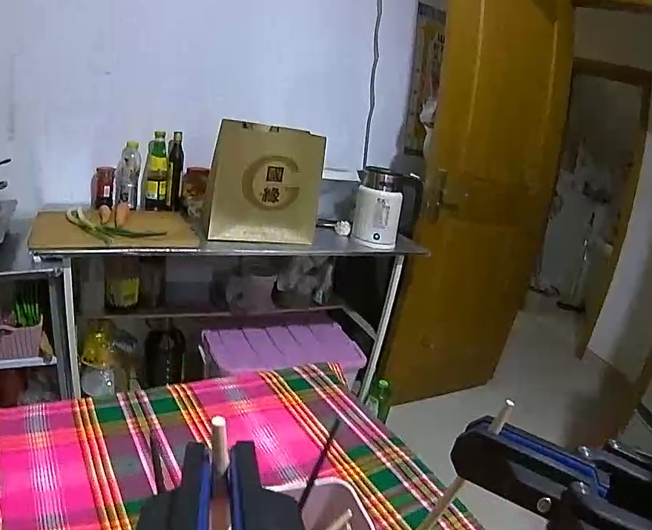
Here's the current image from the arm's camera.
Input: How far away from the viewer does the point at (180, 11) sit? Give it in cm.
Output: It's 129.9 centimetres away.
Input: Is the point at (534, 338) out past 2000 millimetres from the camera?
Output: Yep.
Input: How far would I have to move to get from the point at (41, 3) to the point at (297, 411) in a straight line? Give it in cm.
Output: Straight line: 140.4 centimetres.
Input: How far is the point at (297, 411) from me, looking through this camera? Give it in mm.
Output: Around 614 millimetres.
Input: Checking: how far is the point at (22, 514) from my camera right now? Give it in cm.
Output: About 33.2 centimetres.
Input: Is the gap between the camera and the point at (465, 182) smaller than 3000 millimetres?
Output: Yep.
